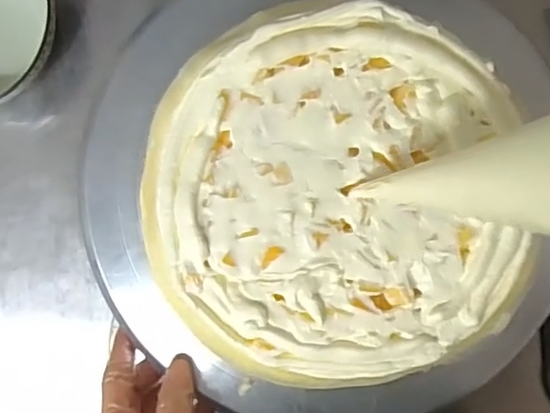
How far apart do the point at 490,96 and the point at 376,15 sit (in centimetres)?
6.5

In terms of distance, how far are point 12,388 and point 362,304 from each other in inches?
18.87

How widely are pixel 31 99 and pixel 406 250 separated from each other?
0.341 meters

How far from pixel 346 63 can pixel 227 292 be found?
0.126 meters

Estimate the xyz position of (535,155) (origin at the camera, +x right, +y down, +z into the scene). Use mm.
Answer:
(85, -18, 211)

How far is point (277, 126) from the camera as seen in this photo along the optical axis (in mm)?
284

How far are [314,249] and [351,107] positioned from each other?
0.071m

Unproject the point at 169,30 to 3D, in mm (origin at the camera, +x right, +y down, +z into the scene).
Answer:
(-67, -113, 357)

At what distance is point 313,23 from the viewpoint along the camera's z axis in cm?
28.5

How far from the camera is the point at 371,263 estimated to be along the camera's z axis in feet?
0.956

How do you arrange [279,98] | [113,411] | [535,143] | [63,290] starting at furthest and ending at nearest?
[63,290] > [113,411] > [279,98] > [535,143]

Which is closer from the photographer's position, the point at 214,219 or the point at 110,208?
the point at 214,219

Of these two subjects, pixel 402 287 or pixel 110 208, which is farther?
pixel 110 208

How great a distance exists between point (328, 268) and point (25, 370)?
0.465 meters

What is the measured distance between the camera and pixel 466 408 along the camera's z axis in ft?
1.666

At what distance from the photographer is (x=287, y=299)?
0.951ft

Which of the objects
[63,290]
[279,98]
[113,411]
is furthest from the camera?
[63,290]

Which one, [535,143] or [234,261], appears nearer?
[535,143]

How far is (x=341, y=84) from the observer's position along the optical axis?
28.4 centimetres

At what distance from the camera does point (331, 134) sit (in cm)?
28.6

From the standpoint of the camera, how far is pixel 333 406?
0.364 metres

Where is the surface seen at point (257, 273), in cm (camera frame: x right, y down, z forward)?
(-1.0, 3.3, 29.0)

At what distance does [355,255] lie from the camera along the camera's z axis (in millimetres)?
291
